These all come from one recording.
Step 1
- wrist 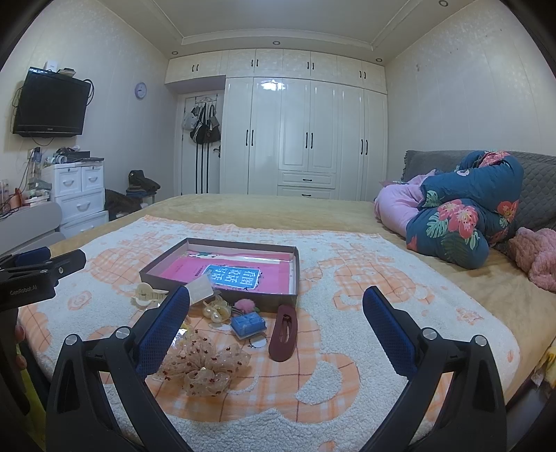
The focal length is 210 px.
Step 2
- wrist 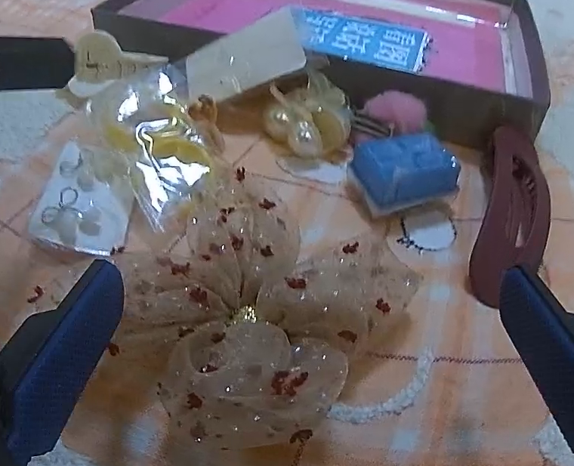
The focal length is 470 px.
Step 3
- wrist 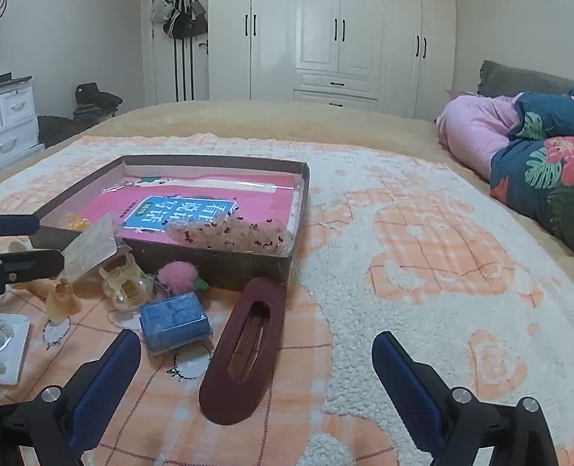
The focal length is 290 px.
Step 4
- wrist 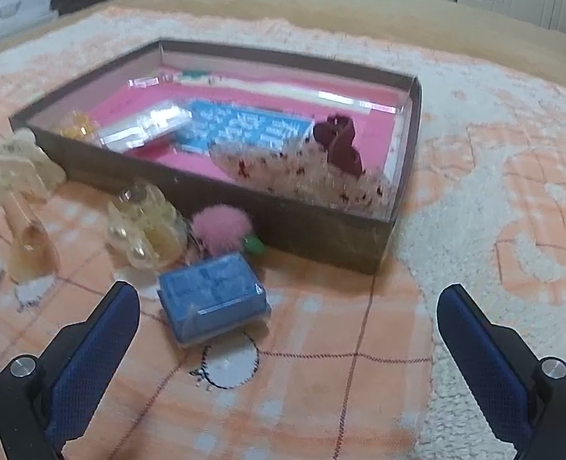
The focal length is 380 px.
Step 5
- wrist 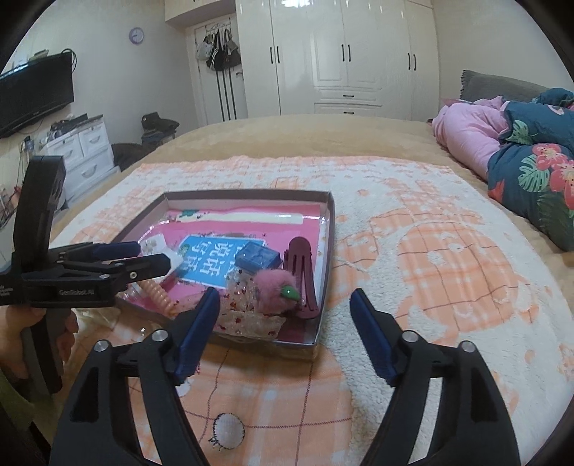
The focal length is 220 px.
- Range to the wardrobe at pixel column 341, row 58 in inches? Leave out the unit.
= 69.8
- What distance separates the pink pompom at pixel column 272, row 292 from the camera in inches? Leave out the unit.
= 6.2
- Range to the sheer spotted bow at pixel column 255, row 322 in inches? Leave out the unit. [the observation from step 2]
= 5.2
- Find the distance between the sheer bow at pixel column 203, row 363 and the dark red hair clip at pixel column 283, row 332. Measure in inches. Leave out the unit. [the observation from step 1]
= 4.6
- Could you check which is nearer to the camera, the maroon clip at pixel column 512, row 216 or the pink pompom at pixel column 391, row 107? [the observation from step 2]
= maroon clip
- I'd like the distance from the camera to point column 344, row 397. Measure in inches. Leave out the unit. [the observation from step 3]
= 5.7
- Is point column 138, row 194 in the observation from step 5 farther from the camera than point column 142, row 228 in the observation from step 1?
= no
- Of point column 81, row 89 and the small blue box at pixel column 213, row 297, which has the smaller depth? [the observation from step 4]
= small blue box at pixel column 213, row 297
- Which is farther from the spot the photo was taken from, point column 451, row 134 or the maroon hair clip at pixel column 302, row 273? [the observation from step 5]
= point column 451, row 134
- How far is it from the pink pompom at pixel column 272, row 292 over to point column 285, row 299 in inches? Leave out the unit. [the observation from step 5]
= 0.4
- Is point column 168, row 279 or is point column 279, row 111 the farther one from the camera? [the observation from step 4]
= point column 279, row 111
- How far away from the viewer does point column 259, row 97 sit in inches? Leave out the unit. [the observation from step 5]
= 86.3
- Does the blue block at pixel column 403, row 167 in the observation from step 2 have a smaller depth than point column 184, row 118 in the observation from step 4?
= yes
